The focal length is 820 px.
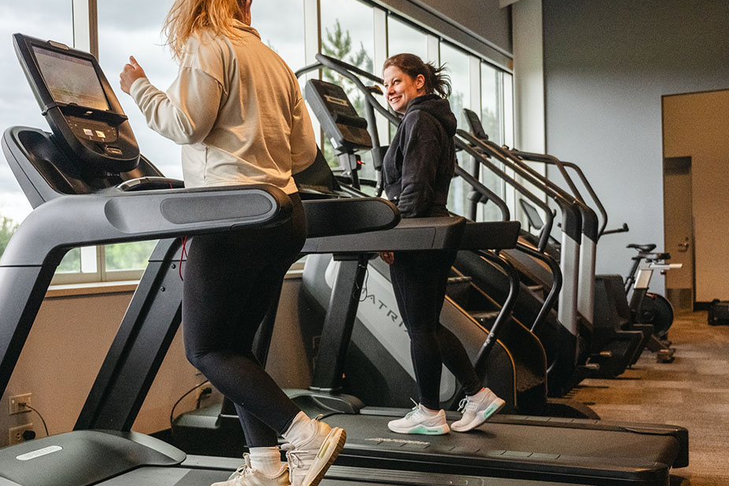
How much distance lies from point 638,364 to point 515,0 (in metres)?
4.47

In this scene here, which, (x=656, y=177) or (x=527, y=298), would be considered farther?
(x=656, y=177)

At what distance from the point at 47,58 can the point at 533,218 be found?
19.0 feet

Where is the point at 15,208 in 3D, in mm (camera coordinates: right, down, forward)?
(-1427, -141, 3338)

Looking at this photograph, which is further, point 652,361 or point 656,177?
point 656,177

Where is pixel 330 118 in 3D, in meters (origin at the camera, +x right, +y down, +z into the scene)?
(-0.17, -0.61, 3.99)

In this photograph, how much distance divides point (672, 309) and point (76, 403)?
5.19 m

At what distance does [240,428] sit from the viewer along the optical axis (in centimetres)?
345

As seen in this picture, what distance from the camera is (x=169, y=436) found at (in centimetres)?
373

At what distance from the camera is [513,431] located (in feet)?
10.4

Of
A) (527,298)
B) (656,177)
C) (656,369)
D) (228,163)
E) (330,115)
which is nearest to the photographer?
(228,163)

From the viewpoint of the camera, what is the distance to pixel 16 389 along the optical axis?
2.98 m

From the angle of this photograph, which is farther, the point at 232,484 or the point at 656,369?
the point at 656,369

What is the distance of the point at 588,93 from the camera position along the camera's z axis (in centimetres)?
910

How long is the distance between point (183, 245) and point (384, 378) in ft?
6.22

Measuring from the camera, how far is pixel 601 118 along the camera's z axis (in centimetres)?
905

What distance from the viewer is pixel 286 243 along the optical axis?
1989 mm

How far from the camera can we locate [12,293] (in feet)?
7.18

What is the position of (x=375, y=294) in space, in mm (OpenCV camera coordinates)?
(52, 256, 4059)

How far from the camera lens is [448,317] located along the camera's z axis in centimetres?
379

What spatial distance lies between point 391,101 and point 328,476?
57.6 inches

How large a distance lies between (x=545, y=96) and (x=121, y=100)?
21.0 feet

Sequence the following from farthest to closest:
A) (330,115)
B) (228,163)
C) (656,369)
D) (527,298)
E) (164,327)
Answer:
(656,369) → (527,298) → (330,115) → (164,327) → (228,163)
